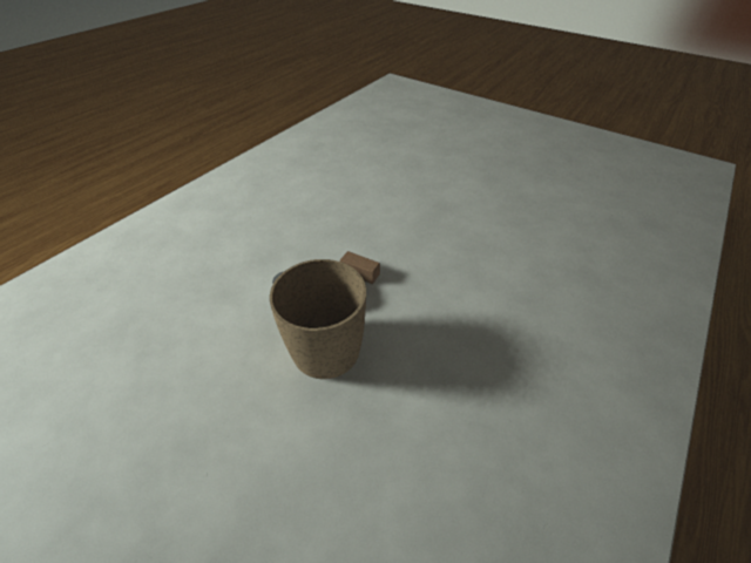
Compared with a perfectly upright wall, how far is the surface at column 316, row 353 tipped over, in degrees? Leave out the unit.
4
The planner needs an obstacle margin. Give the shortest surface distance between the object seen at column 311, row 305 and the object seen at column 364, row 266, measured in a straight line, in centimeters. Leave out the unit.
8
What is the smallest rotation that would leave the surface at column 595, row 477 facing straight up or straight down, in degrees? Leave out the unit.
0
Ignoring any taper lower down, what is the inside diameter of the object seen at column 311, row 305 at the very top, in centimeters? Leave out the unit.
9
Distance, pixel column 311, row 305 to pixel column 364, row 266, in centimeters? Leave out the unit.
10
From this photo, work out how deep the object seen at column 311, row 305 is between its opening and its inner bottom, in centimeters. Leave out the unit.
10
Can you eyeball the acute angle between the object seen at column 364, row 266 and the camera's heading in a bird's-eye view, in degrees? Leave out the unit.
62
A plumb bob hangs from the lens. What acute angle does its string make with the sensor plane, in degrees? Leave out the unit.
46
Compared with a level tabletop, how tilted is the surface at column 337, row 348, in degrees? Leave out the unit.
86
